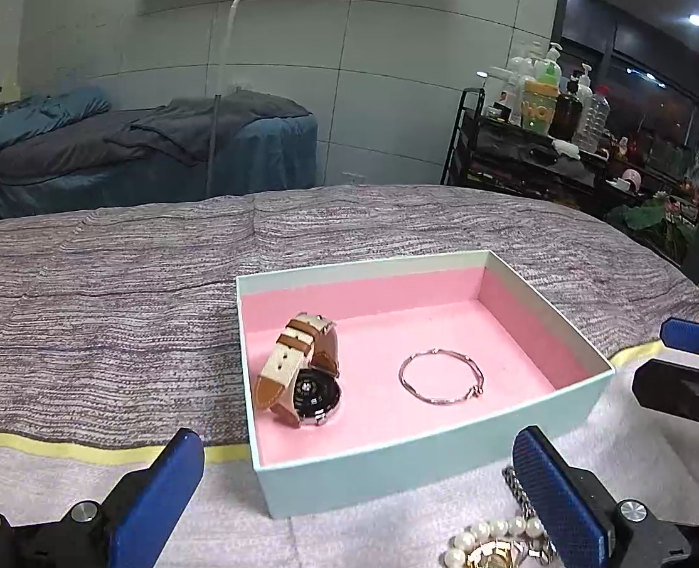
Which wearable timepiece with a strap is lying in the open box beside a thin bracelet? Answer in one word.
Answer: Watch
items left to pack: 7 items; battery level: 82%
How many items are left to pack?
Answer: There are 7 items left to pack.
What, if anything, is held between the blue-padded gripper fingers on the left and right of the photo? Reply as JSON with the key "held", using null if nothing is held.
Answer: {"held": null}
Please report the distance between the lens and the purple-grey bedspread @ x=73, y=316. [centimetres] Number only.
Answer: 26.1
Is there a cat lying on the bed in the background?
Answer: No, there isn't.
